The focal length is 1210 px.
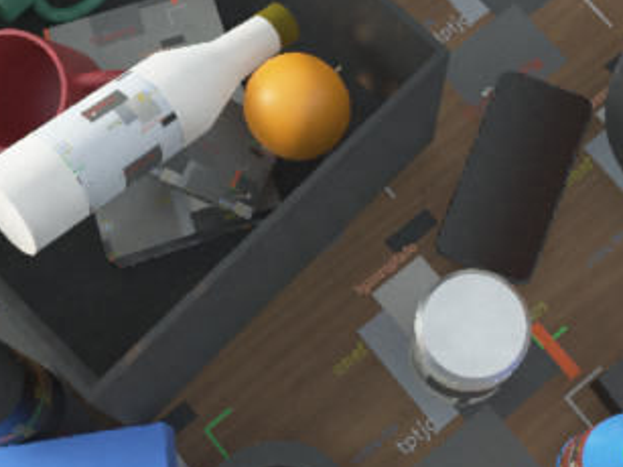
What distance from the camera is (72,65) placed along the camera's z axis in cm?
81.8

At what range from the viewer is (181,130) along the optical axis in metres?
0.763

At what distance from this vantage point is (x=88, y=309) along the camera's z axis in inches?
34.62

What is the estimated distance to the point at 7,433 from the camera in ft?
2.554

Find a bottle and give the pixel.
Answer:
(619,465)

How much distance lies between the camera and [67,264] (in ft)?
2.914

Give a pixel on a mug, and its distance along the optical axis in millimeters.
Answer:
(19, 86), 884 millimeters

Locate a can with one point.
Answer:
(467, 336)
